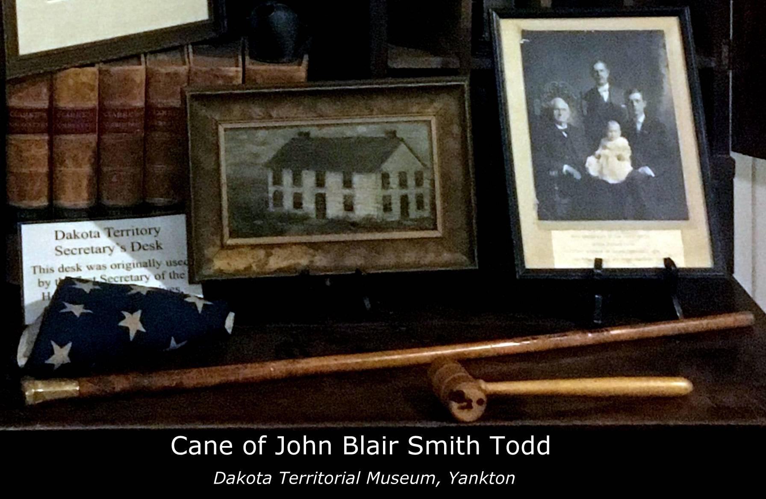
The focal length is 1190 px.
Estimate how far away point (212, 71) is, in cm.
158.1
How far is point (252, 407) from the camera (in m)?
1.300
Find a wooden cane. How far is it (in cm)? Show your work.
Location: (359, 360)
Opposite edges: (27, 392), (751, 323)
Apparent size = sqrt((751 - 27)^2 + (392 - 323)^2) = 727 px
Actual size ≈ 84.2 cm
Distance = focal length * actual size / apparent size = 1190 * 84.2 / 727 = 137.8 cm
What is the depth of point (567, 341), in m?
1.432
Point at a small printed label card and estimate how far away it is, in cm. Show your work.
Location: (103, 256)
Opposite edges: (22, 264), (184, 249)
Apparent size = sqrt((184 - 22)^2 + (264 - 249)^2) = 163 px
Actual size ≈ 21.4 cm
Distance = focal length * actual size / apparent size = 1190 * 21.4 / 163 = 156.2 cm
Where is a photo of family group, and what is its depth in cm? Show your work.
Location: (602, 126)
Opposite edges: (576, 31), (628, 220)
Apparent size = sqrt((628 - 576)^2 + (220 - 31)^2) = 196 px
Actual size ≈ 25.7 cm
Distance = focal length * actual size / apparent size = 1190 * 25.7 / 196 = 156.0 cm
